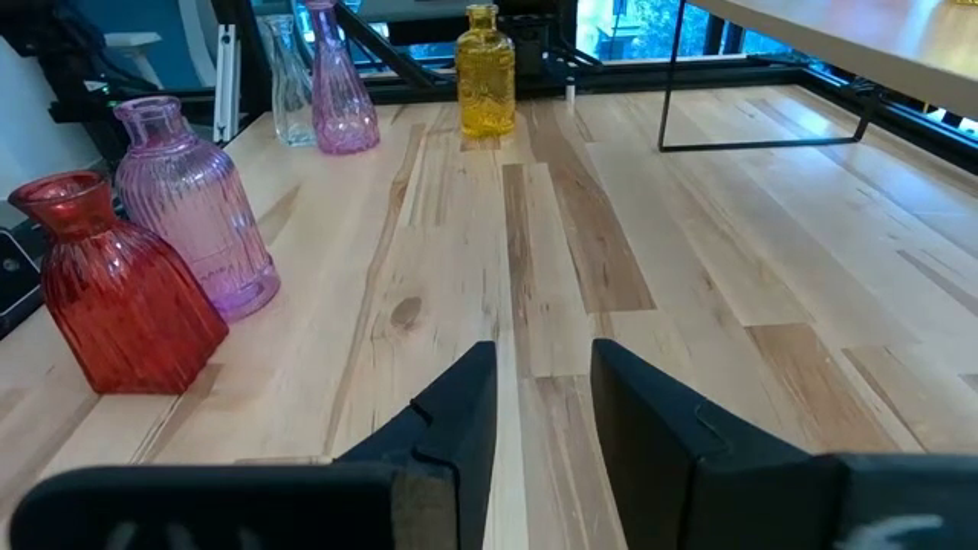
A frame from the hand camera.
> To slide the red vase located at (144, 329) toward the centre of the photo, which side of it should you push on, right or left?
left
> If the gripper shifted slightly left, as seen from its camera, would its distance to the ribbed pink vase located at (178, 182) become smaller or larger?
smaller
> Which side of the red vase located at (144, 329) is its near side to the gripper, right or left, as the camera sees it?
right
